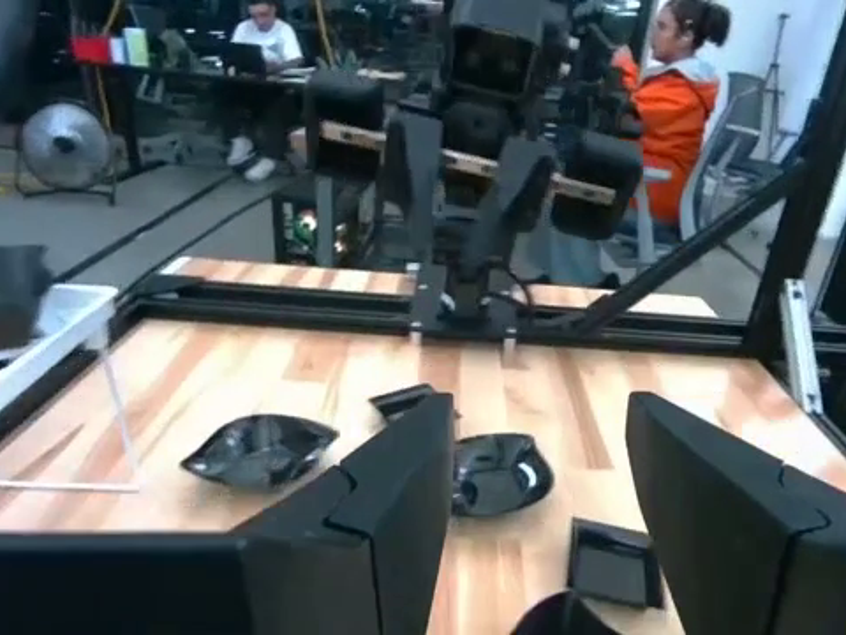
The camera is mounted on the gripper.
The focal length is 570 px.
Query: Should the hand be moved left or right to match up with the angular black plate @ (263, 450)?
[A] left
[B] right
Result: [A]
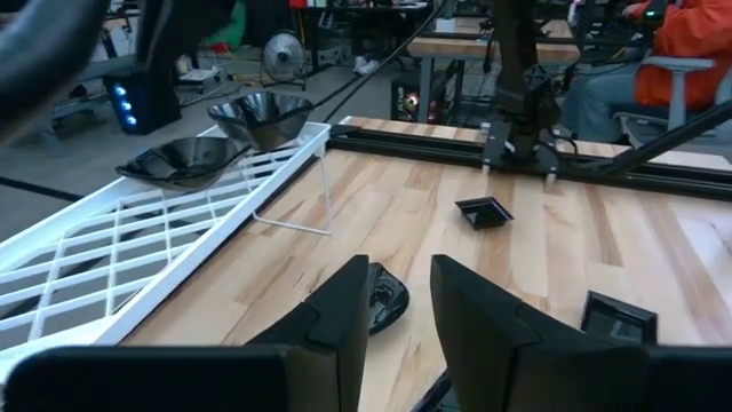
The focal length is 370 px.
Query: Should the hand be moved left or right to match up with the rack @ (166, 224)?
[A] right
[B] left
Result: [B]
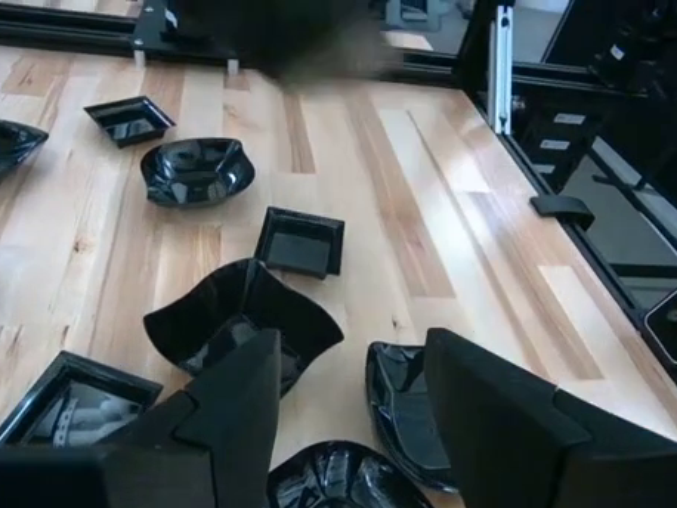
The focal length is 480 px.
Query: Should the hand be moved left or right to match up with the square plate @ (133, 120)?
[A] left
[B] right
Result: [A]
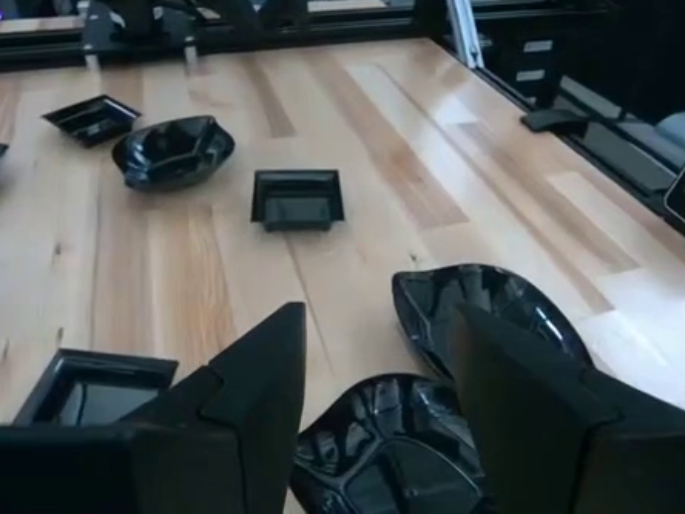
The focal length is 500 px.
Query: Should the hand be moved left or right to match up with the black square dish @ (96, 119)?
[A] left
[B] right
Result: [A]
